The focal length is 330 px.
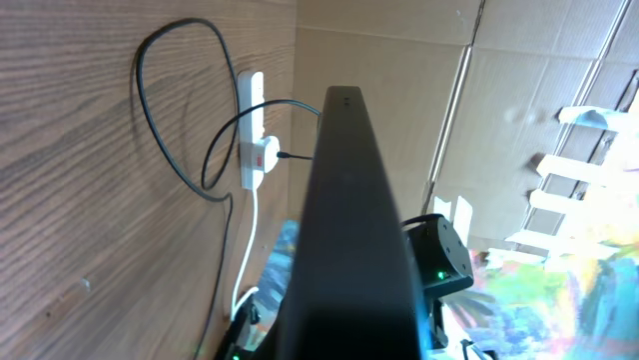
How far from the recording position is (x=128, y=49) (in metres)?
0.260

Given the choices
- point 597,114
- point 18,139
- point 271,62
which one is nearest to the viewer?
point 18,139

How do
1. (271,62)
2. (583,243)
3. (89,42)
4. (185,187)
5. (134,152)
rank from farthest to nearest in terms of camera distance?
(583,243) → (271,62) → (185,187) → (134,152) → (89,42)

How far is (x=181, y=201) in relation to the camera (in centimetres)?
37.7

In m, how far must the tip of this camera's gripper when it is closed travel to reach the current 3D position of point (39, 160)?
0.207

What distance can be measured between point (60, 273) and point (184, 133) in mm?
186

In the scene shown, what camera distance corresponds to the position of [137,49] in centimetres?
27.1

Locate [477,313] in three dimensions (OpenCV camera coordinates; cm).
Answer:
(56.1, 47.4, 114.7)

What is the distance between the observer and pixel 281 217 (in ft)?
3.141

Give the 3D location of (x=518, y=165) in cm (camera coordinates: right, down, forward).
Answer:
(55.2, -4.1, 89.7)

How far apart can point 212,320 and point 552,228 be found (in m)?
0.982

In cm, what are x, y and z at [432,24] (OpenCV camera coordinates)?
(27.1, -37.6, 77.8)

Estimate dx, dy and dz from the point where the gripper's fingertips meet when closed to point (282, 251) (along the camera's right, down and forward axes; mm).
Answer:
(-134, 216, 1045)

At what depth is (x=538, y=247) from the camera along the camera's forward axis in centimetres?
100.1

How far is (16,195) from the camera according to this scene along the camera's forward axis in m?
0.188

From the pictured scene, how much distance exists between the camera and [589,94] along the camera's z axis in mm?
793

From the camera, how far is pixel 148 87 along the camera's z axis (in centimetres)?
29.2

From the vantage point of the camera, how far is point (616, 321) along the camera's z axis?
1.088 m

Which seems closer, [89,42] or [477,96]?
[89,42]

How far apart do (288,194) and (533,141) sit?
2.314 ft

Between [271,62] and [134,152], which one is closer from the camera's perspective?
[134,152]

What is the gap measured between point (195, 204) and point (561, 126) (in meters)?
0.909

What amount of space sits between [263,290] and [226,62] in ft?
3.147

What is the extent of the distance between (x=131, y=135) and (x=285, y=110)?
573 mm

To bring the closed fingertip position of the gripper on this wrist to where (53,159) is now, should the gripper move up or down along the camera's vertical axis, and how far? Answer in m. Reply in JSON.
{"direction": "up", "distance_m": 0.047}

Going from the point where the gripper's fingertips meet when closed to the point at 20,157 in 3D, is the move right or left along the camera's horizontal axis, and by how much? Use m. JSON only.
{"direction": "left", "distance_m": 0.174}
